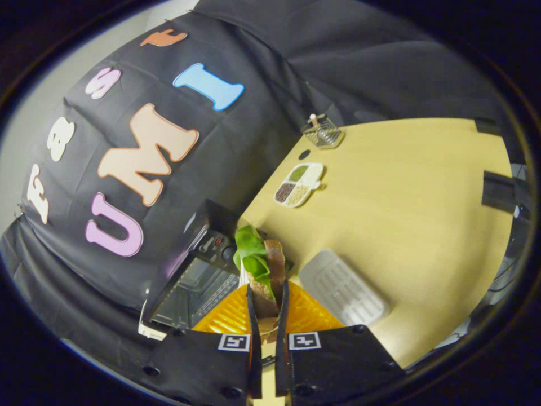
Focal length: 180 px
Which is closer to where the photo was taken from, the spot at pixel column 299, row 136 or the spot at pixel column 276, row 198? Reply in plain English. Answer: Between the spot at pixel column 276, row 198 and the spot at pixel column 299, row 136, the nearer to the camera turns out to be the spot at pixel column 276, row 198.
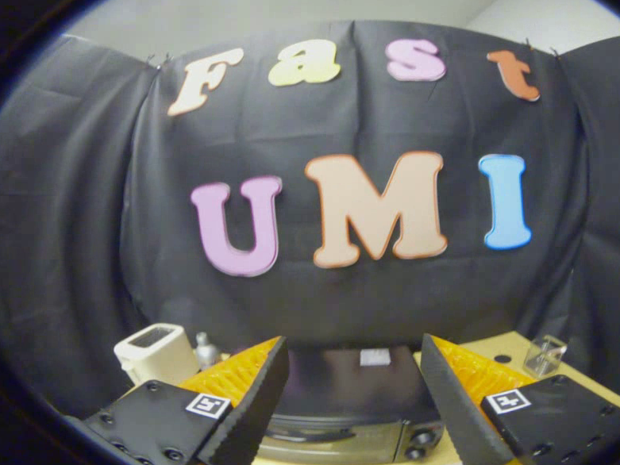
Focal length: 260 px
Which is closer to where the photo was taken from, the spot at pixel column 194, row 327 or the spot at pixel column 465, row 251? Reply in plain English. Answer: Between the spot at pixel column 465, row 251 and the spot at pixel column 194, row 327, the nearer to the camera turns out to be the spot at pixel column 465, row 251.
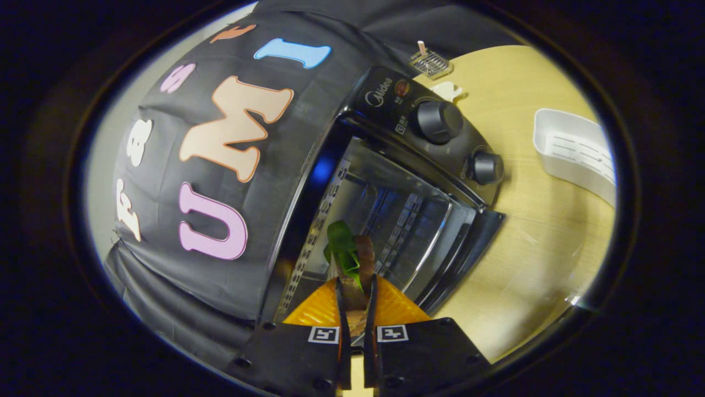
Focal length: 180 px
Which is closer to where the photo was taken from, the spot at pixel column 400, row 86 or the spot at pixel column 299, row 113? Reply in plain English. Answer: Between the spot at pixel column 299, row 113 and the spot at pixel column 400, row 86, the nearer to the camera turns out to be the spot at pixel column 400, row 86.
